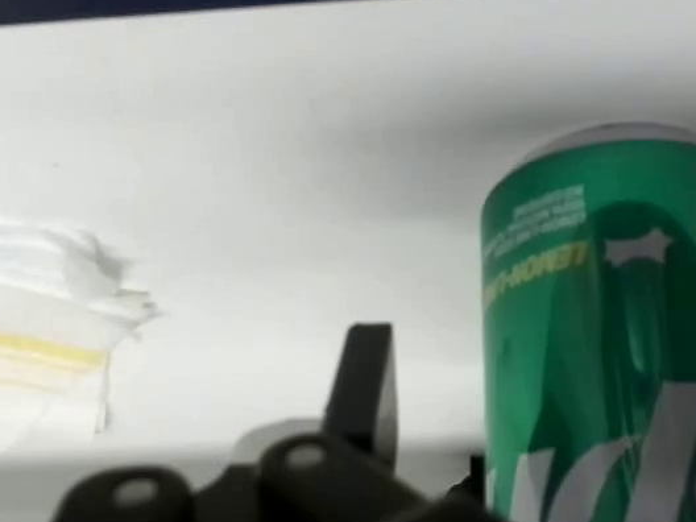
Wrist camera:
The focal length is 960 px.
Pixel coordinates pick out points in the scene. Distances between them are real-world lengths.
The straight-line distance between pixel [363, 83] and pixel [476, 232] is 6.0cm.
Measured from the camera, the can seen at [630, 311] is 15.5cm away.
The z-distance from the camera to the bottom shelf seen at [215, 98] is 17.4cm.
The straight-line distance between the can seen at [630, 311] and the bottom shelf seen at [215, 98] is 8.2cm.
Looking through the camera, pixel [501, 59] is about 16.0cm away.
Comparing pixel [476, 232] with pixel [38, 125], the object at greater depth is pixel [476, 232].
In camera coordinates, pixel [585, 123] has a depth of 17.5cm.
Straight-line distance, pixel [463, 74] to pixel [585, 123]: 2.7cm.
